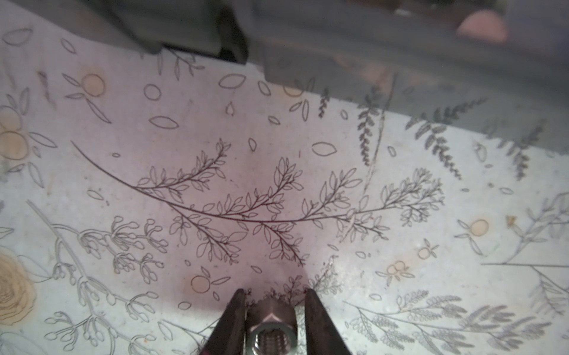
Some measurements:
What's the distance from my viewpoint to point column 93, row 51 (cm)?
7.6 centimetres
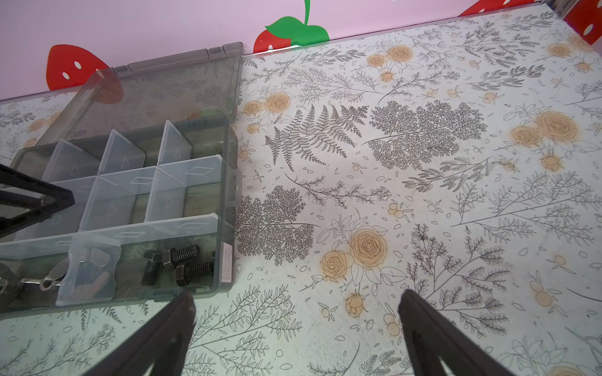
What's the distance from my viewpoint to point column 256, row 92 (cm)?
35.1 centimetres
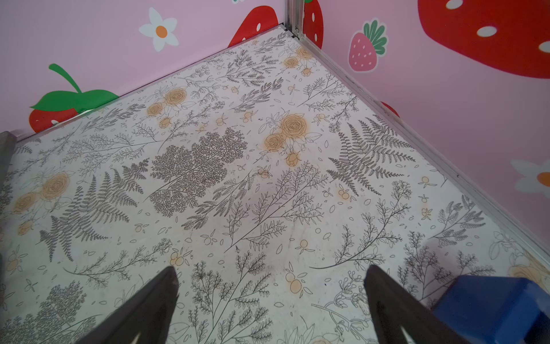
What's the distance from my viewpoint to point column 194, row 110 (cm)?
33.1 centimetres
